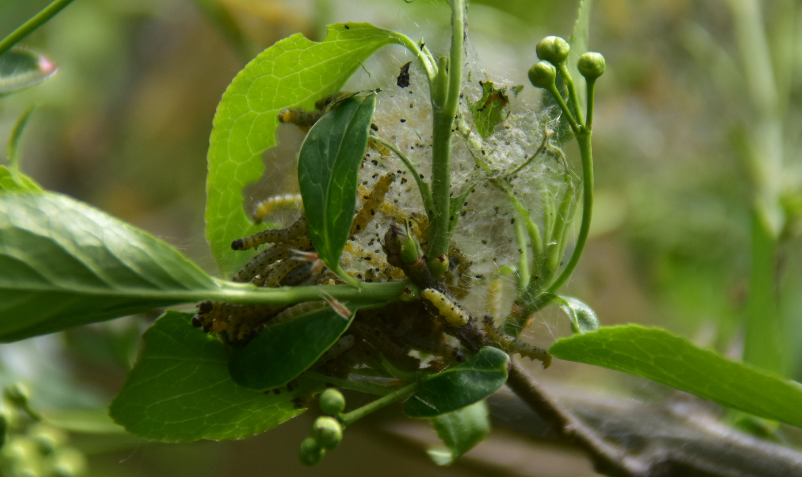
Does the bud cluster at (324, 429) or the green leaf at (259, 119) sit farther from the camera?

green leaf

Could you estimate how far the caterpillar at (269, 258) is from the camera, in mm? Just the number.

133

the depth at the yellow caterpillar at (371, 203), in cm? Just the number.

13.6

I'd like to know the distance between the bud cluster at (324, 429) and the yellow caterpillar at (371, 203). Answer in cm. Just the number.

4.5

